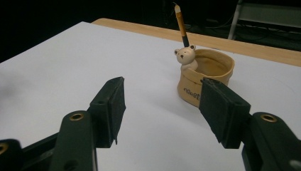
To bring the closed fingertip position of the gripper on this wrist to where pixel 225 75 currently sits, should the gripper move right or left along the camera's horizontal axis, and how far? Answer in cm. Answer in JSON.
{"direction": "right", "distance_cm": 9.6}

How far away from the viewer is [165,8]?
1.747 meters

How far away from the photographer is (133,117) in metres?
0.278

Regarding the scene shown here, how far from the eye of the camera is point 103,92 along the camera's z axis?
8.4cm

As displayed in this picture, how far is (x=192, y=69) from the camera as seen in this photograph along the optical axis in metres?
0.229

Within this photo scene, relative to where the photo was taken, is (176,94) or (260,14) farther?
(260,14)

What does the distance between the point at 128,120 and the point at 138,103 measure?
0.041 m

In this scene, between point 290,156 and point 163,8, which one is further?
point 163,8

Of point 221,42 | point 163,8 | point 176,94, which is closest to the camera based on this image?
point 176,94

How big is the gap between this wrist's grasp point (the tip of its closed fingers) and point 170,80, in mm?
224

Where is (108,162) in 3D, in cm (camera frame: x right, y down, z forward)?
(-6.1, 11.2, 22.6)

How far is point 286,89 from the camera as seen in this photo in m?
0.280

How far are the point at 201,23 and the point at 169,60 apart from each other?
66.81 inches

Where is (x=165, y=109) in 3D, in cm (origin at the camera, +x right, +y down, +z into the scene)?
(2.8, 4.3, 28.1)

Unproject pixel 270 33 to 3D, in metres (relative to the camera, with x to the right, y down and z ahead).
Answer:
(1.366, -0.585, 1.744)

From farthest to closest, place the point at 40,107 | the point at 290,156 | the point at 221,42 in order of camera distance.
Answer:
the point at 221,42 > the point at 40,107 > the point at 290,156

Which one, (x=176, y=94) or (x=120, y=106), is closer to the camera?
(x=120, y=106)

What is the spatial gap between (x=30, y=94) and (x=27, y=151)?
0.374 metres

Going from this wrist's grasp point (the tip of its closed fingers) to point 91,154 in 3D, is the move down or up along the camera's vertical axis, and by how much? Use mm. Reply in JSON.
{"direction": "down", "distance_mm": 17}

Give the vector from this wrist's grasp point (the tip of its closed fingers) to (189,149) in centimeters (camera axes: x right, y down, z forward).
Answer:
(4.8, 8.6, 11.2)

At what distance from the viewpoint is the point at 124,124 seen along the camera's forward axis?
269 mm

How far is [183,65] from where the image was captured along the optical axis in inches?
9.32

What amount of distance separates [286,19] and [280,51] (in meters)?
1.343

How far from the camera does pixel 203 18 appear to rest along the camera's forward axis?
1.768 meters

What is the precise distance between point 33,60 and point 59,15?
22.80 inches

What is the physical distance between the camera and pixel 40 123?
0.292 meters

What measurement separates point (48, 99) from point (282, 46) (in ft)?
6.623
